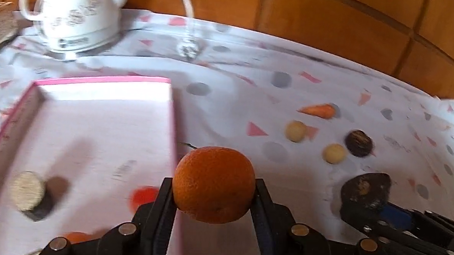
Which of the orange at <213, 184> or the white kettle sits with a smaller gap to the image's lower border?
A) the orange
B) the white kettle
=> A
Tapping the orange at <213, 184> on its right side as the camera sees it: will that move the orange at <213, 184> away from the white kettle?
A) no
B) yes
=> A
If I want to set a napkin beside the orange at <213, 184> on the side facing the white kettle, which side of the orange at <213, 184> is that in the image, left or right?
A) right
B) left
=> B
